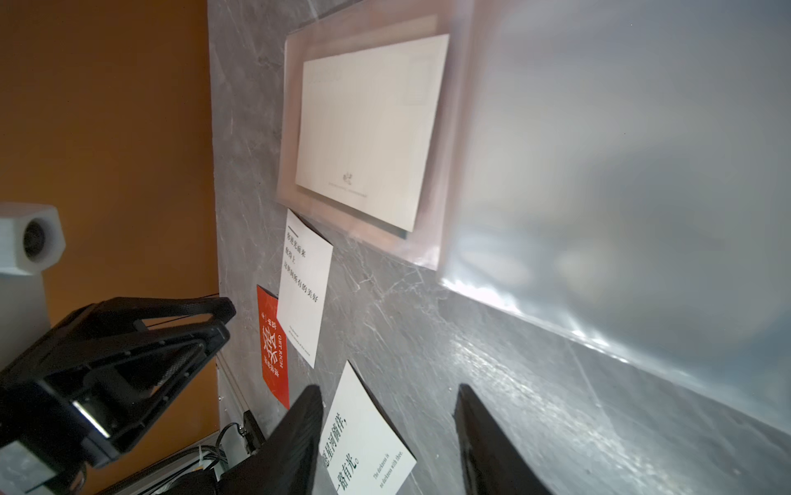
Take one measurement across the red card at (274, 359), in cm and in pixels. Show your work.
True span ≈ 14.6 cm
Edge pixels: (269, 293), (277, 399)
Apparent span = √((277 − 269)² + (399 − 293)²) = 106 px
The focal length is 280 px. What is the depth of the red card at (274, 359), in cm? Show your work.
Depth = focal length × true span / apparent span = 280 × 14.6 / 106 = 38.6 cm
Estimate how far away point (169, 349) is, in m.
0.17
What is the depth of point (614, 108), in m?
0.09
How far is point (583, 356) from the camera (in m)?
0.12
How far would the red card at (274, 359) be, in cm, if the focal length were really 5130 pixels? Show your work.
Depth = focal length × true span / apparent span = 5130 × 14.6 / 106 = 706.6 cm
